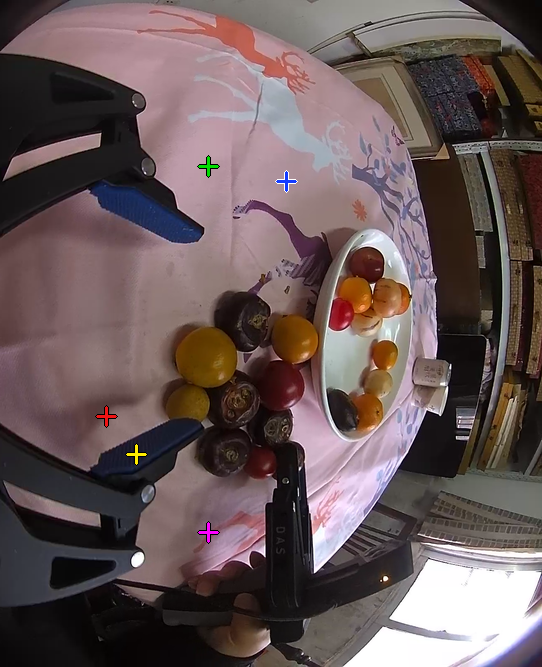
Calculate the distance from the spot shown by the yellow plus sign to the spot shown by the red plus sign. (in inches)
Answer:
2.7 in
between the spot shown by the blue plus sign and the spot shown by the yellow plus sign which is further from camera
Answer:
The spot shown by the blue plus sign
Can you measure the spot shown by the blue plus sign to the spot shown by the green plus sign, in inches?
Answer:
3.3 in
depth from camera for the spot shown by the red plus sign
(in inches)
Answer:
4.8 in
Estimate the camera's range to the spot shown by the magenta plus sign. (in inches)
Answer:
6.7 in
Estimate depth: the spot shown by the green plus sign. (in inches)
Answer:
6.1 in
